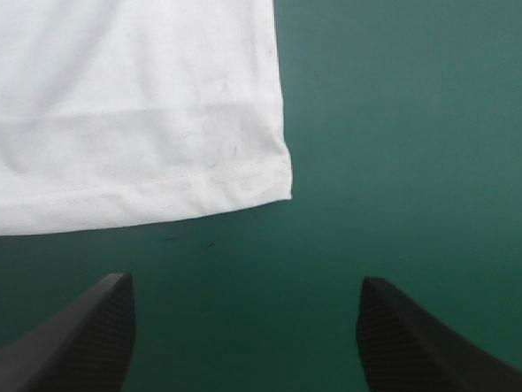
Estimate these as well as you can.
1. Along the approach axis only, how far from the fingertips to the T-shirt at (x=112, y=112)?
10.2 cm
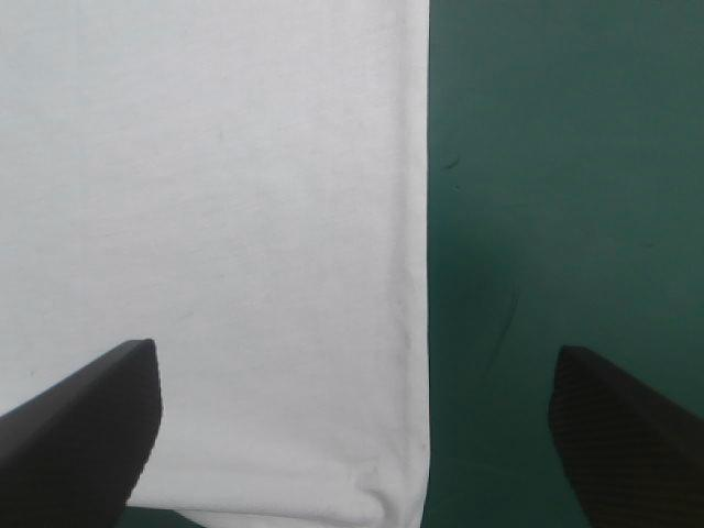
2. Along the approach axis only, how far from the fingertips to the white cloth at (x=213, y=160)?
14.3 cm
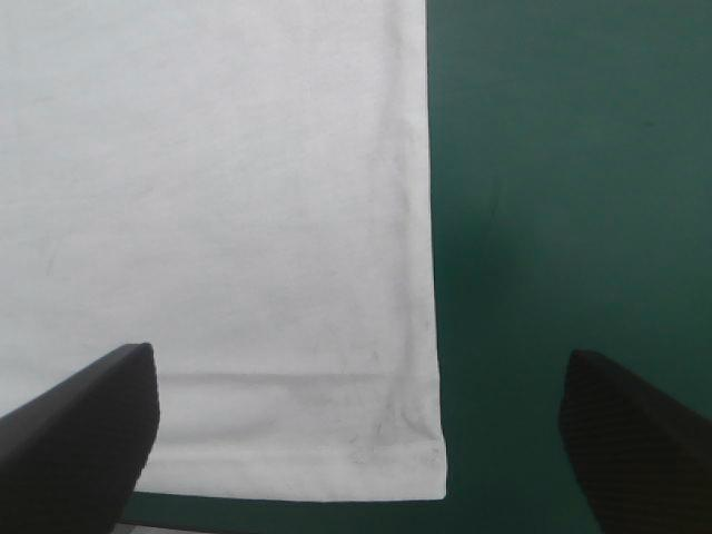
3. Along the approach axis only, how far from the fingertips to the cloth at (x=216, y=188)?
10.7 cm
